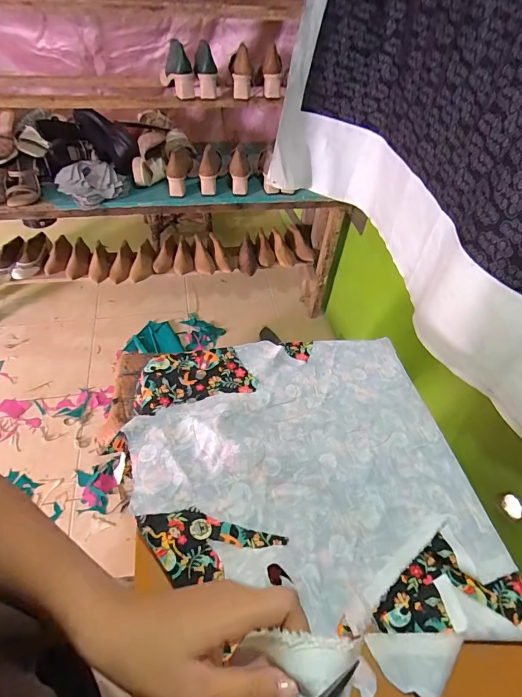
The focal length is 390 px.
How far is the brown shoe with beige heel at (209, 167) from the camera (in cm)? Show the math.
Opposite edges: (213, 146), (203, 195)
Physical size ≈ 15.9 cm
Size in the image = √((213 - 203)² + (195 - 146)²) = 50 px
Distance from the camera = focal length × physical size / size in the image = 390 × 15.9 / 50 = 124.0 cm
